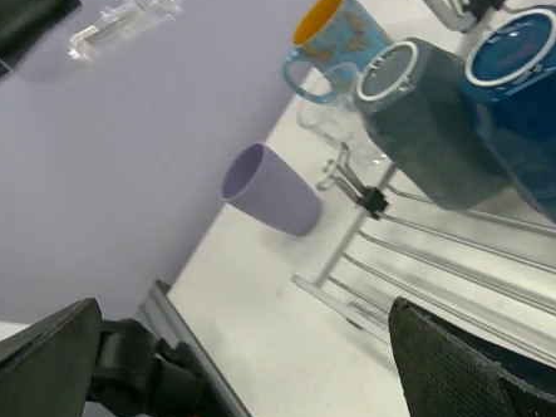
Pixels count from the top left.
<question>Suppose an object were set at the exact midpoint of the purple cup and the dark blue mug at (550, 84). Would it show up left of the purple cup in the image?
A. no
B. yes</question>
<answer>A. no</answer>
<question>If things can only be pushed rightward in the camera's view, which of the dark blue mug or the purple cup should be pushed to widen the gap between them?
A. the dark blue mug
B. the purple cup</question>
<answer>A. the dark blue mug</answer>
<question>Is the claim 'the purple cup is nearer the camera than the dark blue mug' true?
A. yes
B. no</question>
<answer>B. no</answer>
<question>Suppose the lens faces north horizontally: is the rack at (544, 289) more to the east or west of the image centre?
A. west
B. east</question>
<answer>B. east</answer>
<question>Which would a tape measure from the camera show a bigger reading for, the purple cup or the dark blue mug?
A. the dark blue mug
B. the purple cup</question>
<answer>B. the purple cup</answer>
